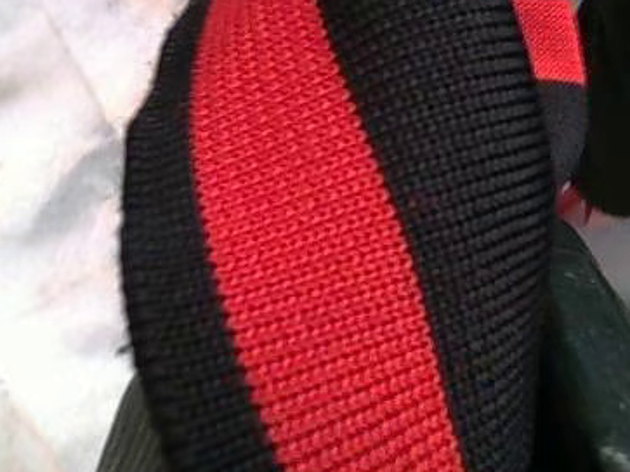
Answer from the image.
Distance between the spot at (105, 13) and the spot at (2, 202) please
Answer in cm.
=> 37.7 centimetres
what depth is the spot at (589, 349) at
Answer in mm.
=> 62 millimetres
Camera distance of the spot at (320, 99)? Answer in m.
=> 0.056 metres
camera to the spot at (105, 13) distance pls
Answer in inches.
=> 43.6 inches
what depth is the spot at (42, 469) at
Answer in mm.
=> 779 millimetres
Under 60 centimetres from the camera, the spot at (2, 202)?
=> No
